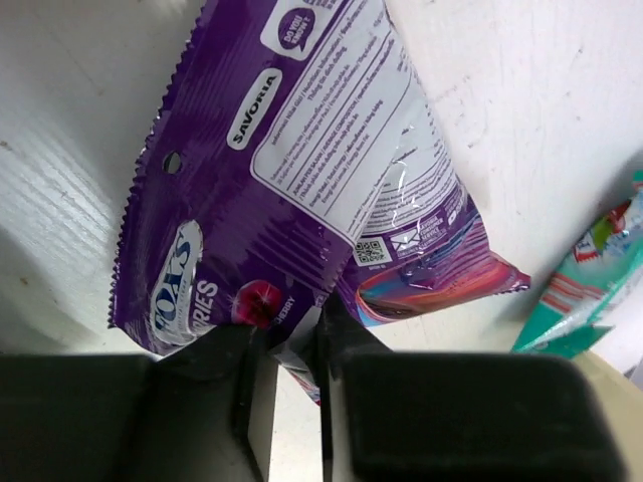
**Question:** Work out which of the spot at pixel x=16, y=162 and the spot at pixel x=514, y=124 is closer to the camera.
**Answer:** the spot at pixel x=16, y=162

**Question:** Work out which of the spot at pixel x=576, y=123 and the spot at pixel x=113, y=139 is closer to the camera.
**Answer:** the spot at pixel x=113, y=139

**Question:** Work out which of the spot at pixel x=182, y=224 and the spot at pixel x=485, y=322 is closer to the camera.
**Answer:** the spot at pixel x=182, y=224

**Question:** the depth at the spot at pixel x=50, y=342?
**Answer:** around 5.8 in

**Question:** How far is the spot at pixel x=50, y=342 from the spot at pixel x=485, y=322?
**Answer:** around 10.5 in

